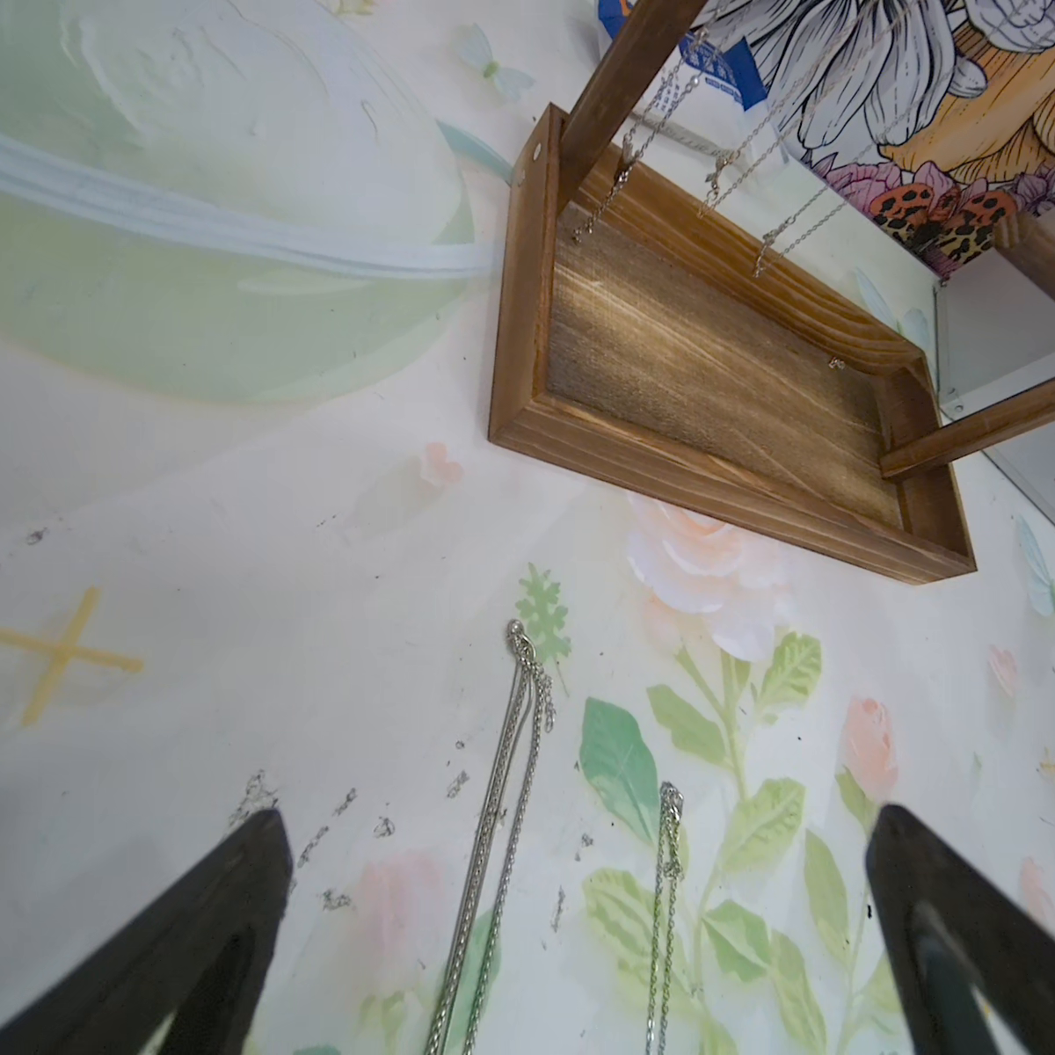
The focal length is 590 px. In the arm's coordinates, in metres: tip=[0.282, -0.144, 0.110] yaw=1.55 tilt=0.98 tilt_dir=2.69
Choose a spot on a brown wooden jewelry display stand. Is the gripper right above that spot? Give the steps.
Brown wooden jewelry display stand: pixel (672, 386)
Going straight down, the gripper lands at: (401, 809)
Offset right in the image ≈ 0.118 m
Offset up in the image ≈ 0.182 m
Image right, in the arm's axes = (cos(yaw), sin(yaw)) = (cos(1.55), sin(1.55)) = (0.021, 1.000)
Image up, in the arm's axes = (-sin(yaw), cos(yaw)) = (-1.000, 0.021)
Move = offset right × image right + offset up × image up = 0.118 × (0.021, 1.000) + 0.182 × (-1.000, 0.021) = (-0.180, 0.122) m
Target = tip + move = (0.282, -0.144) + (-0.180, 0.122) = (0.102, -0.022) m
Distance to move = √((-0.180)² + 0.122²) = 0.217 m
Lined up (within 0.02 m)? 0.217 ≥ 0.02, so no
